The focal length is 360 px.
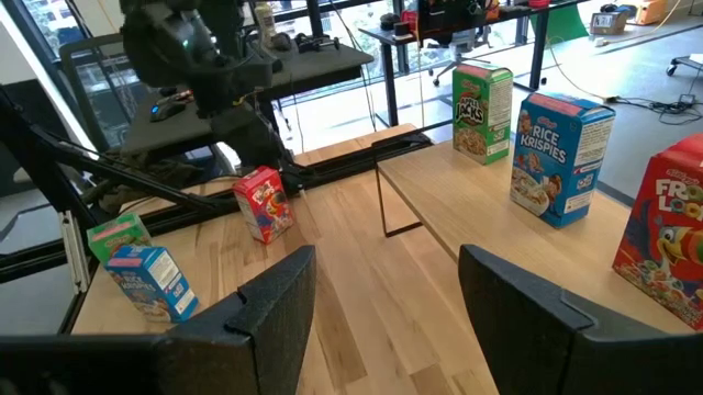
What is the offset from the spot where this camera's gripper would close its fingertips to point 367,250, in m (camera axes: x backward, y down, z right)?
(-0.498, 0.071, 0.004)

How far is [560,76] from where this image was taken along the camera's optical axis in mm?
3307

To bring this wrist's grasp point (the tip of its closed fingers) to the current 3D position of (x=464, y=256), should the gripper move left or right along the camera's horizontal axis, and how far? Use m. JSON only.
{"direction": "right", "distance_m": 0.019}

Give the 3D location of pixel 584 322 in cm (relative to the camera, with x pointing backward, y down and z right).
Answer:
(-6.0, 2.1, 3.8)

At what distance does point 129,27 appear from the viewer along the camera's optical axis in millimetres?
348

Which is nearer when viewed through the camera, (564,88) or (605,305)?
(605,305)

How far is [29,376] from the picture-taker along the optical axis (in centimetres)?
3.6

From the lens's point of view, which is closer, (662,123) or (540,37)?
(662,123)

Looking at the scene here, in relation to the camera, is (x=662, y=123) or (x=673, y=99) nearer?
(x=662, y=123)

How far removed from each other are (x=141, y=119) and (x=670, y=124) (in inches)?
120.66

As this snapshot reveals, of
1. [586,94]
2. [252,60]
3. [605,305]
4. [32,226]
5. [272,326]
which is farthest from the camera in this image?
[586,94]

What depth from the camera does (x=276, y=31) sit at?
1407 millimetres

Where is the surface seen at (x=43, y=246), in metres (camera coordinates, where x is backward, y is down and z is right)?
(-0.733, 0.100, -0.656)

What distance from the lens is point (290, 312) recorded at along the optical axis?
80mm

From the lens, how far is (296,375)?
0.09 metres

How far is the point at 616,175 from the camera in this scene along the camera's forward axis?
202.8 centimetres

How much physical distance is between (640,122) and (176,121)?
2.88 meters

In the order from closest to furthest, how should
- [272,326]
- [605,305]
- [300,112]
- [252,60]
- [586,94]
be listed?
[272,326] → [605,305] → [252,60] → [586,94] → [300,112]

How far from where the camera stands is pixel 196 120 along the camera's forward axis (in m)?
1.10

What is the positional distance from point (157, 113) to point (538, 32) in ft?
9.77

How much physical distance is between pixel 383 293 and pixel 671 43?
4.72 m

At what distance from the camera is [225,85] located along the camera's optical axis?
45.1cm

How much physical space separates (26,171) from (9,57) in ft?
10.27

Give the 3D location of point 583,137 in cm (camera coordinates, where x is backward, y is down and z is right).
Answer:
(-31.2, -5.3, 19.9)

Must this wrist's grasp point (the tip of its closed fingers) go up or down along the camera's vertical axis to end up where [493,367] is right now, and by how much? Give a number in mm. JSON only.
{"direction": "down", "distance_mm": 22}

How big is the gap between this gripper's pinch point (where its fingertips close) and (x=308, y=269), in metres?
0.03

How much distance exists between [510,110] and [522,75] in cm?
337.6
